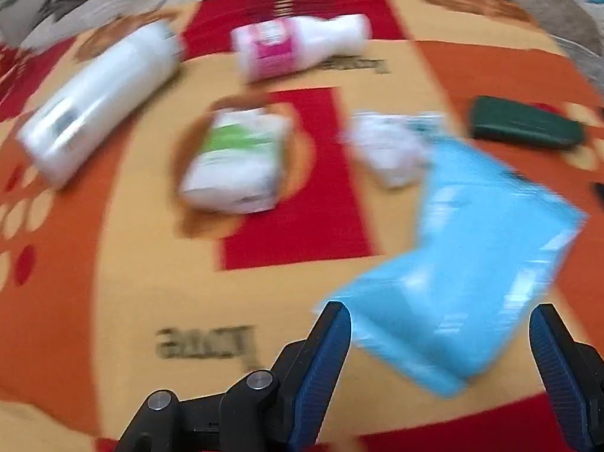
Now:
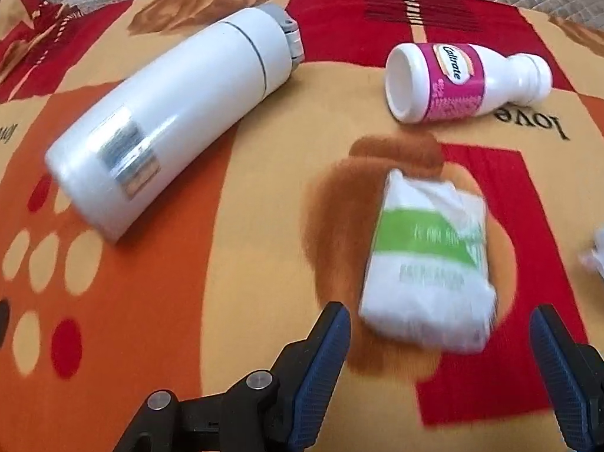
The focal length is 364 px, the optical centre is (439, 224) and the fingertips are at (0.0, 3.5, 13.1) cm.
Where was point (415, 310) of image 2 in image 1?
[211, 183]
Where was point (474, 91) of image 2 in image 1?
[287, 48]
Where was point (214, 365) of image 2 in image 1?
[107, 251]
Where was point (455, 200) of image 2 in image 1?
[257, 117]
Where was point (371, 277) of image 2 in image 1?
[191, 170]
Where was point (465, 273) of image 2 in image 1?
[247, 157]
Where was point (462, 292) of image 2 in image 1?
[243, 167]
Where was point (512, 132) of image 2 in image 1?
[336, 75]
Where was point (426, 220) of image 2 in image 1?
[231, 130]
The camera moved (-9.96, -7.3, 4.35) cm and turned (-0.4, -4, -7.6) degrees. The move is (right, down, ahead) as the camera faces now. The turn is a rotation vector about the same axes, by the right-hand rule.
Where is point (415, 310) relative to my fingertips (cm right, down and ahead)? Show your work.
Match in image 1: (211, 183)
Lens distortion: too large to triangulate
Depth by eye ≈ 13.7 cm
Right of the camera = (x − centre x) × depth / focal length = (415 − 439) × 13.7 / 364 = -0.9 cm
Down from the camera = (y − centre y) × depth / focal length = (310 − 224) × 13.7 / 364 = 3.2 cm
Offset = (right, down, depth) − fingertips = (-0.9, 3.2, 13.7) − (0.0, 3.5, 13.1) = (-0.9, -0.3, 0.6) cm
Would the fingertips close on that exact spot? maybe
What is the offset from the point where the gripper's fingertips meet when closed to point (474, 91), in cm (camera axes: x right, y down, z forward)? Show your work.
Match in image 1: (287, 48)
Lens distortion: too large to triangulate
Depth by eye ≈ 20.3 cm
Right of the camera ≈ 2.0 cm
Down from the camera ≈ -7.8 cm
Offset = (right, down, depth) − fingertips = (2.0, -7.8, 20.3) − (0.0, 3.5, 13.1) = (2.0, -11.3, 7.2) cm
Would the fingertips close on that exact spot? no
